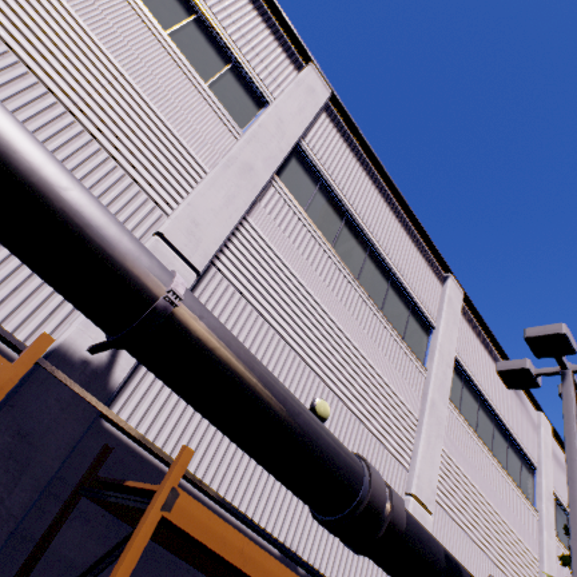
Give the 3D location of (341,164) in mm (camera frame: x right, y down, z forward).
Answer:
(1396, -3334, 11445)

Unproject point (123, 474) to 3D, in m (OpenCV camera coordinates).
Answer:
(-2.15, 2.41, 5.53)

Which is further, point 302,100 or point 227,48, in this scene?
point 302,100

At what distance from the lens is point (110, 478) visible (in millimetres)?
4892

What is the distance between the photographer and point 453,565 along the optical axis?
25.6 feet

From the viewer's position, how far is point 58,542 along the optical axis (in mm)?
4840

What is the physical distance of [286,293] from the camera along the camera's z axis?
8651mm

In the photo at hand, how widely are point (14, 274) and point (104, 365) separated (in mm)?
1571

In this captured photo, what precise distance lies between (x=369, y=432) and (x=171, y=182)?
6661 mm

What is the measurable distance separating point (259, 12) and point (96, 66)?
5.49 m

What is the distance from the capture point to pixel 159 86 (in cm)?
749

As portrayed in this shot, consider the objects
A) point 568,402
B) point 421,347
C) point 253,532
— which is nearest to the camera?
point 253,532

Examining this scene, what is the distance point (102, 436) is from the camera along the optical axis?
17.9ft

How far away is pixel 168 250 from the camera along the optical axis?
658 centimetres

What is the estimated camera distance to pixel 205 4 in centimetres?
892

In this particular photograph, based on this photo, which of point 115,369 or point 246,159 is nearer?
point 115,369

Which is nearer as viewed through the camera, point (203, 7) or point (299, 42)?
point (203, 7)

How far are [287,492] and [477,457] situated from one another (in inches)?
318

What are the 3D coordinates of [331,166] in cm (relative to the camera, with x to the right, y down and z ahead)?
(111, -320, 1108)

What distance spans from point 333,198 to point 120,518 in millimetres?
8322

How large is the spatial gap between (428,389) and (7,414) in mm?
9880

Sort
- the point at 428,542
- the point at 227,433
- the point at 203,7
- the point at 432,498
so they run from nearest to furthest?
1. the point at 227,433
2. the point at 428,542
3. the point at 203,7
4. the point at 432,498

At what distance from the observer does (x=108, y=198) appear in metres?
6.26
